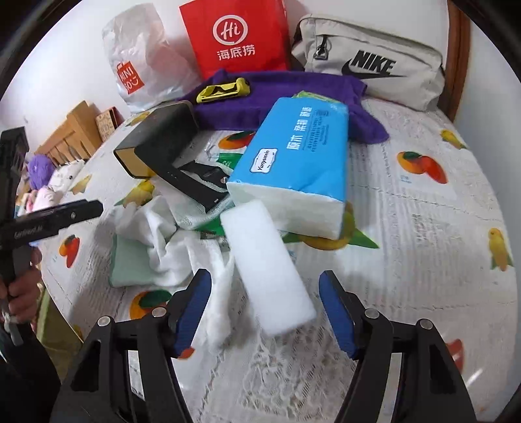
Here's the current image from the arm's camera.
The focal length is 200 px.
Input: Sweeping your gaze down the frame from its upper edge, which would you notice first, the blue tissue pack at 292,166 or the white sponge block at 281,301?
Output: the blue tissue pack
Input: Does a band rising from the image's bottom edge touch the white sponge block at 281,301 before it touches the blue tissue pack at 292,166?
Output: yes
